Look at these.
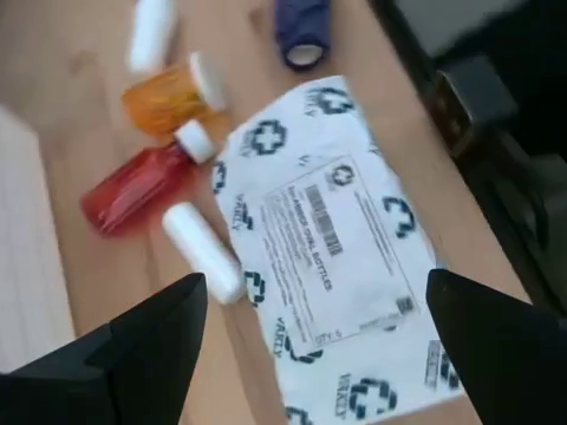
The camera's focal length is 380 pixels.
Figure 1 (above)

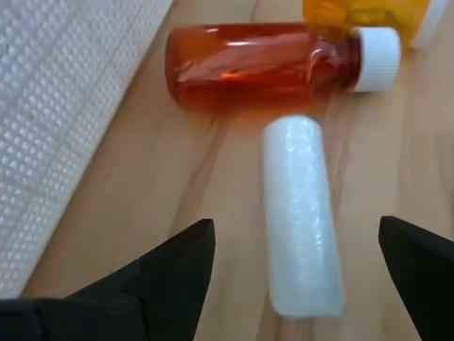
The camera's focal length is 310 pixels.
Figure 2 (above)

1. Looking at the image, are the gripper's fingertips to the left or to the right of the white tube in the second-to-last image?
right
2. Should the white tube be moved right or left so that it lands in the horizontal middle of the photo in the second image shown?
left
